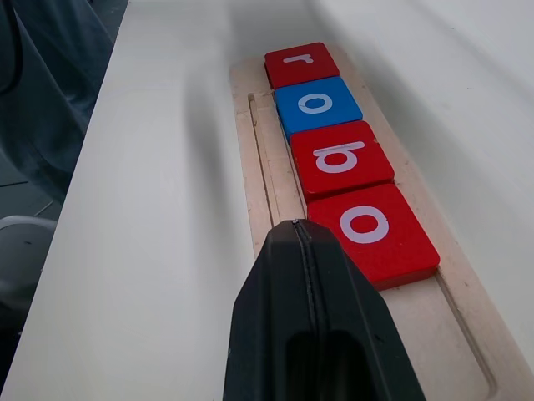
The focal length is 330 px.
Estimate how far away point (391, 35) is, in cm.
19.3
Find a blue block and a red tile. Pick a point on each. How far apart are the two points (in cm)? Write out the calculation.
Blue block: at (318, 104), depth ≈ 13.8 cm
Red tile: at (375, 225), depth ≈ 10.1 cm
Difference in the image plane ≈ 5.0 cm
Depth difference = 13.8 − 10.1 = 3.7 cm
Total distance = √(difference in the image plane² + depth difference²) = √(5.0² + 3.7²) = 6.2 cm
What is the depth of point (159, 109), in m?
0.178
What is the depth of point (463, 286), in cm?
9.5
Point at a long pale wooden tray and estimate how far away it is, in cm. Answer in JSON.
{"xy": [465, 357], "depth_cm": 8.5}
